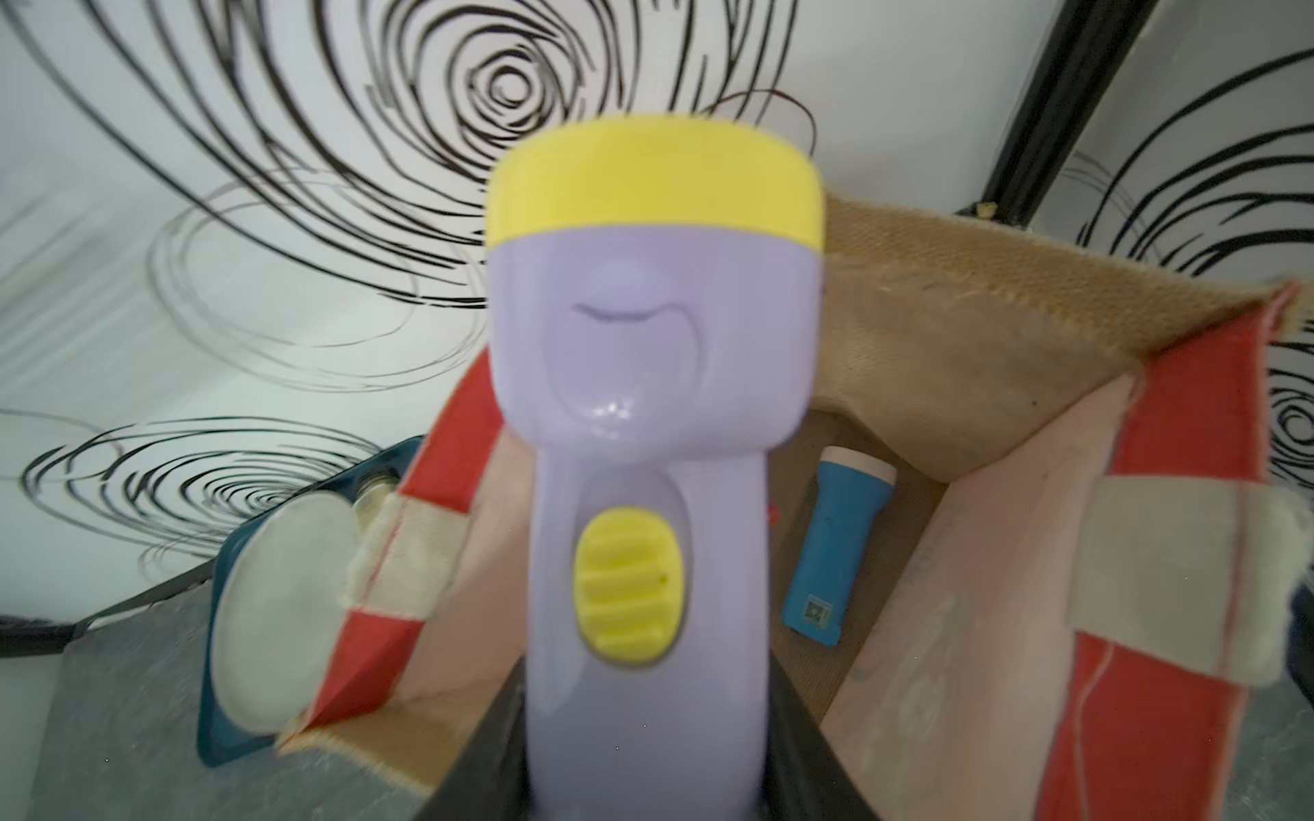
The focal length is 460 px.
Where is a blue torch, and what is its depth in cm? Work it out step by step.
Pixel: (839, 548)
Edges: (813, 640), (862, 454)
Span in the image = √((862 − 813)² + (640 − 454)²) = 192 px
Actual span ≈ 11.4 cm
Distance = focal length × actual span / span in the image = 460 × 11.4 / 192 = 27.3 cm
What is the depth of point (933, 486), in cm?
29.5
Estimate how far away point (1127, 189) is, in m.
0.30
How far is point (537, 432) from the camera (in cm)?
6.5
